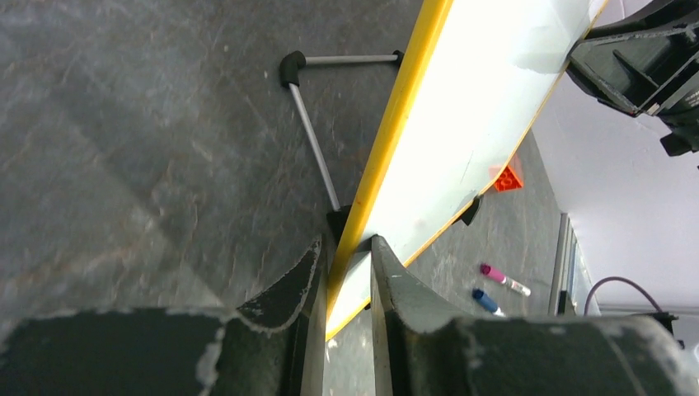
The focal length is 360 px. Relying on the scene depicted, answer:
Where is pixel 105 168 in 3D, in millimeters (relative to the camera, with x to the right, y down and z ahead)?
(-99, -12, 141)

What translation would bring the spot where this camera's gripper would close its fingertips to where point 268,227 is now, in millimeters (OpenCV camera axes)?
(-45, -3, 45)

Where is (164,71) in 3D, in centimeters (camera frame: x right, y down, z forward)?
(-8.9, -6.0, 16.5)

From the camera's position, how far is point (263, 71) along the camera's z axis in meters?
0.208

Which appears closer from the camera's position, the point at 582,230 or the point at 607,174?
the point at 607,174

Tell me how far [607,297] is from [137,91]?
983 millimetres

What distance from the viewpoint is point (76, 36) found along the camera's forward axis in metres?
0.140

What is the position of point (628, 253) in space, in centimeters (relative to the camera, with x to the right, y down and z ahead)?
(57.8, 11.4, 74.9)

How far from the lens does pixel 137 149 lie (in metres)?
0.151

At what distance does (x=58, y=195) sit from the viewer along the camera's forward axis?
0.129 meters

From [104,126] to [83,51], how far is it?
3.1cm

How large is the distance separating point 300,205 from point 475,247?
24.3 centimetres

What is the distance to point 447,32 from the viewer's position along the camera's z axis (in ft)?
0.308

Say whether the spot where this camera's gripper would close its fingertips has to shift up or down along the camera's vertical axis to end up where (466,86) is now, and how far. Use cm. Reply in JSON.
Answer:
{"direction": "up", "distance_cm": 6.0}

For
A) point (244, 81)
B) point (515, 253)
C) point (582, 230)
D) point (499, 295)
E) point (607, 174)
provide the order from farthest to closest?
point (582, 230), point (607, 174), point (515, 253), point (499, 295), point (244, 81)

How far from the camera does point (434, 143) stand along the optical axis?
0.451 feet

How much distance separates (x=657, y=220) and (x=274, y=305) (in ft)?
2.801

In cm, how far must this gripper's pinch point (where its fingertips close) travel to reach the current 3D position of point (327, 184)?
9.0

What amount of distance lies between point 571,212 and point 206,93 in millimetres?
786

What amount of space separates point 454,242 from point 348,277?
0.235m

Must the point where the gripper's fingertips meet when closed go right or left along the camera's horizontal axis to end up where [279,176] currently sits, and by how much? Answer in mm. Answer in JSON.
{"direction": "left", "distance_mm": 42}

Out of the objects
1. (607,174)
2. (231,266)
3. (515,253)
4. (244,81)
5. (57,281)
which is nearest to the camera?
(57,281)

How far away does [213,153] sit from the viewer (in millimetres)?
177

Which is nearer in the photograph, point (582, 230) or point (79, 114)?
point (79, 114)

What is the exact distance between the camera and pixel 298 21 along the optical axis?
237 mm

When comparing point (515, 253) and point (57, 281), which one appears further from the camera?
point (515, 253)

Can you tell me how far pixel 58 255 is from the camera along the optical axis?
12.6cm
